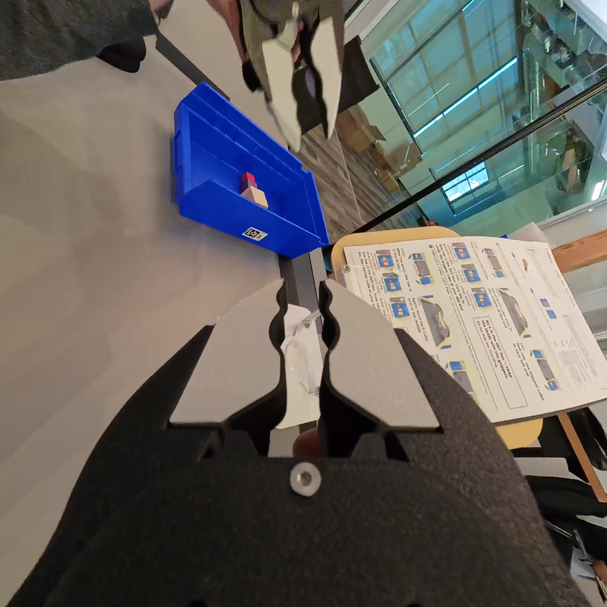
Hey, which is nearer the camera, the grey table near [82, 262] or the blue bin near [226, 213]?
=> The grey table.
Could you work out the distance between the red cube near [247, 177] and the grey table near [82, 262]?
=> ~36.5 centimetres.
How far does the camera sit from the point at [378, 41]?
=> ~417.3 centimetres.
depth of the printed instruction sheet near [476, 312]
=> ~38.5 centimetres.
Please determine how far apart the printed instruction sheet near [476, 312] and the blue bin near [226, 213] are.
=> ~42.2 centimetres.
Which is nearest the camera out of the point at [523, 470] and the red cube near [247, 177]?
=> The red cube near [247, 177].
